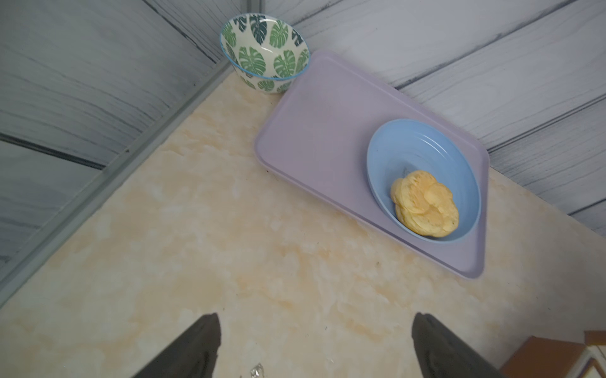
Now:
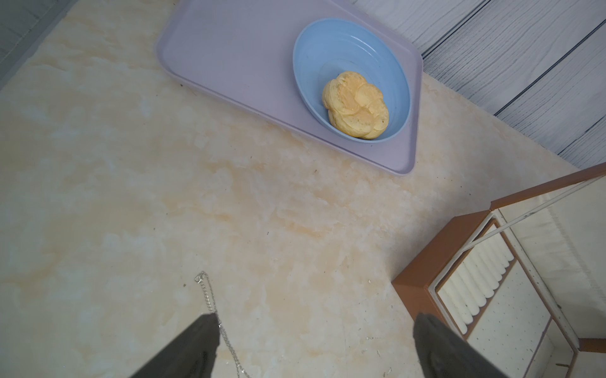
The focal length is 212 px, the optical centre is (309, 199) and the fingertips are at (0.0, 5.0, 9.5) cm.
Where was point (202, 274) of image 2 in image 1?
[259, 367]
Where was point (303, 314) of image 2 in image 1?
out of view
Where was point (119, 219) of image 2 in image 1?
[196, 295]
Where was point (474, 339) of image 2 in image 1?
out of view
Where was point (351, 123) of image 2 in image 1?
[421, 223]
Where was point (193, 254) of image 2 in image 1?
[253, 343]
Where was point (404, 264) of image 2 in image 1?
out of view
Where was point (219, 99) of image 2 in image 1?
[297, 186]
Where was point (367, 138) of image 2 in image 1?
[435, 237]
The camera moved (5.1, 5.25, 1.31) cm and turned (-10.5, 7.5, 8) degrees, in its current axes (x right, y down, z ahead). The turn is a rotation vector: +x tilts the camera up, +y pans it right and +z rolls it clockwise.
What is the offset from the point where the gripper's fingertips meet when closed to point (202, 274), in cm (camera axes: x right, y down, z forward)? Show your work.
Match in image 1: (259, 367)
Lens distortion: small
Without the rotation = (259, 367) rotated by (10.5, -7.5, -8) degrees = (256, 322)
Shift in x = 256 - 202 = 54 px
Pixels from centre = 256 - 309 = -53 px
Depth = (focal length × move right - pixels from centre × move ahead) / shift = (212 × 5.1 - (-53) × 1.31) / 54 = (1081.2 - (-69.43)) / 54 = 1150.63 / 54 = 21.3 cm
Right of the camera ≈ -10.8 cm
Down from the camera ≈ 7.0 cm
Offset = (right, down, depth) - fingertips = (-10.8, 7.0, 21.3) - (0.0, 5.0, 9.5) = (-10.8, 2.0, 11.8) cm
Between the fingers? no
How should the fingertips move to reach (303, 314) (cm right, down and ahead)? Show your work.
Match in image 1: out of view, so can't triangulate
Depth ≈ 24.5 cm
Right of the camera ≈ -0.8 cm
Down from the camera ≈ 12.5 cm
Offset = (right, down, depth) - fingertips = (-0.8, 12.5, 24.5) - (0.0, 5.0, 9.5) = (-0.8, 7.5, 15.0) cm
Between the fingers? no
